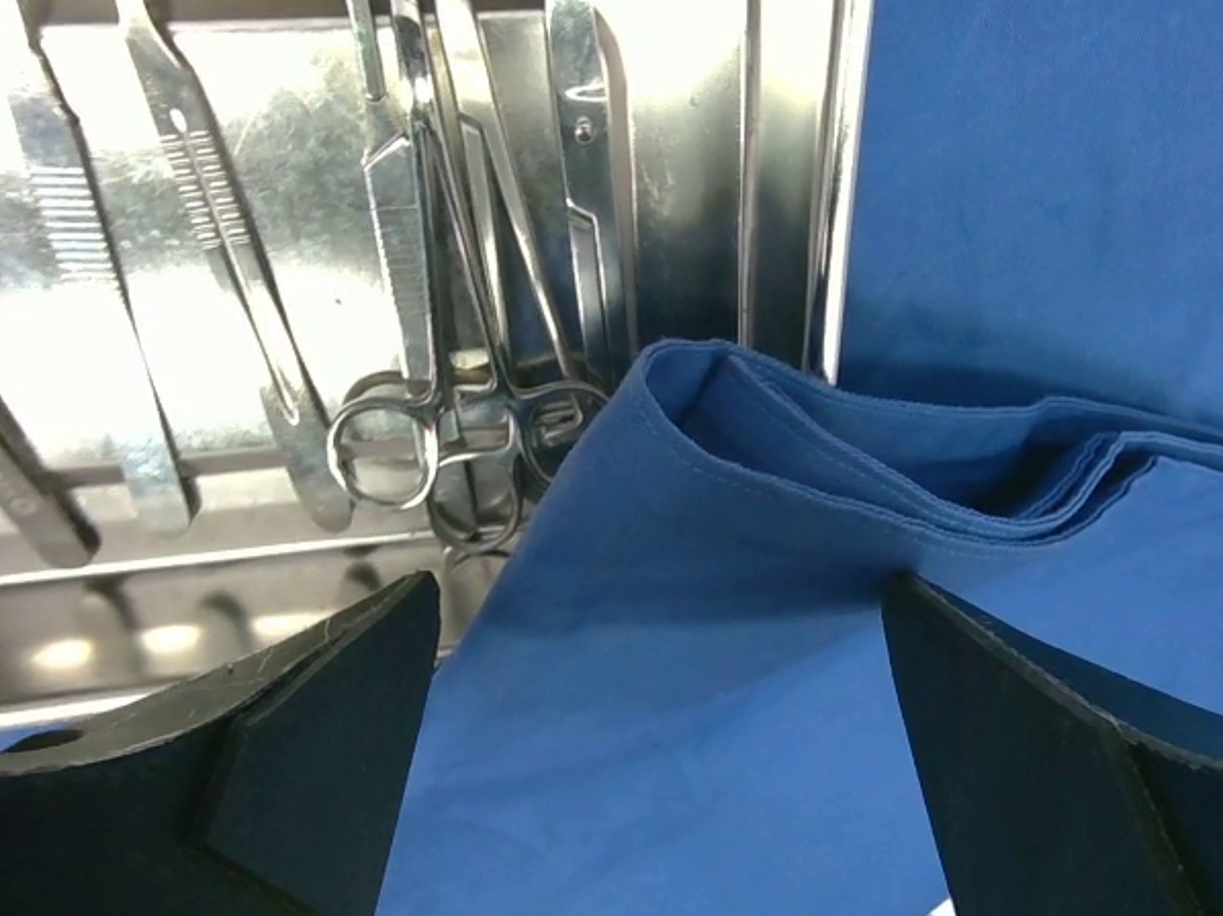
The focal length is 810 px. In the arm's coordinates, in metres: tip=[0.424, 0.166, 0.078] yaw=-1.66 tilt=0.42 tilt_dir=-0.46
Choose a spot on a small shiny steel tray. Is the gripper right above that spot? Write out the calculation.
Small shiny steel tray: at (731, 101)
Where the gripper would land: (657, 581)
Error right in the picture ≈ 0.024 m
Error up in the picture ≈ 0.081 m
Picture right, in the arm's axes = (cos(yaw), sin(yaw)) = (cos(-1.66), sin(-1.66)) = (-0.089, -0.996)
Picture up, in the arm's axes = (-sin(yaw), cos(yaw)) = (0.996, -0.089)
Move = error right · picture right + error up · picture up = 0.024 · (-0.089, -0.996) + 0.081 · (0.996, -0.089) = (0.079, -0.031) m
Goal = tip + move = (0.424, 0.166) + (0.079, -0.031) = (0.503, 0.135) m
Length of the move = √(0.079² + (-0.031)²) = 0.085 m
Lined up (within 0.02 m)? 0.085 ≥ 0.02, so no
